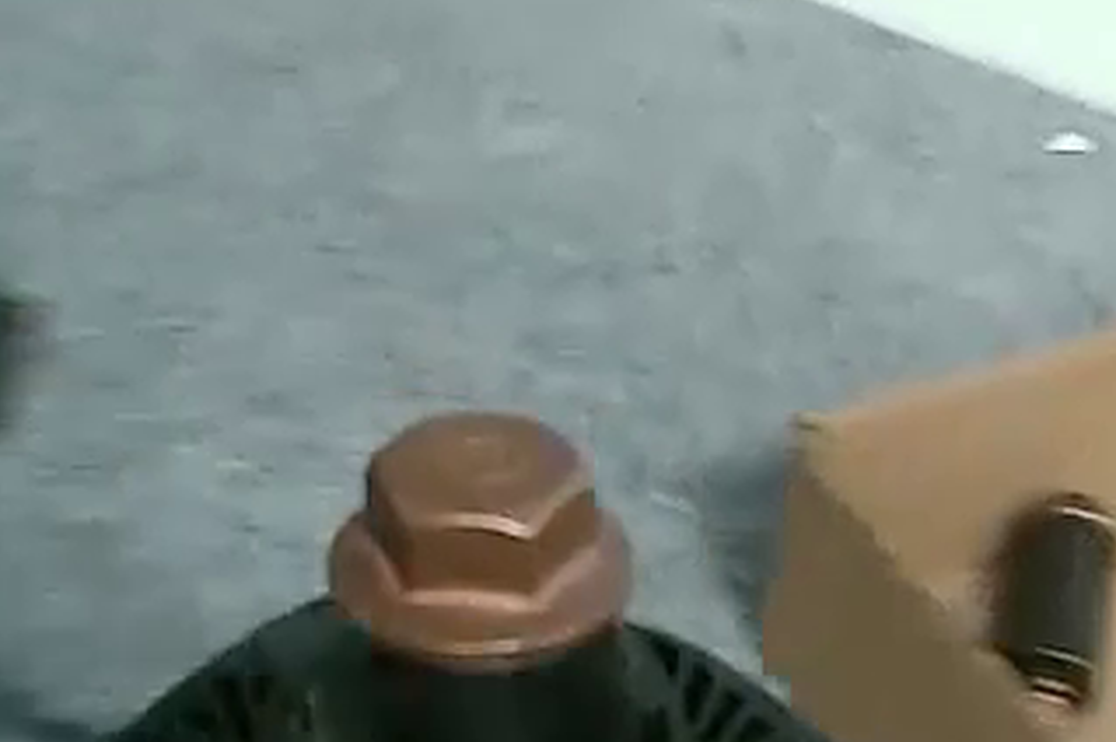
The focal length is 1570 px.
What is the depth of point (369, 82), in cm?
43.9
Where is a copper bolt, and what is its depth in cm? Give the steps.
Position in the image: (481, 565)
Endpoints: (334, 542), (624, 542)
Span in the image = 624 - 334 = 290 px
True span ≈ 1.9 cm
Distance = focal length · true span / span in the image = 1570 · 1.9 / 290 = 10.3 cm
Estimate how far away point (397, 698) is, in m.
0.101
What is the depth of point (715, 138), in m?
0.434
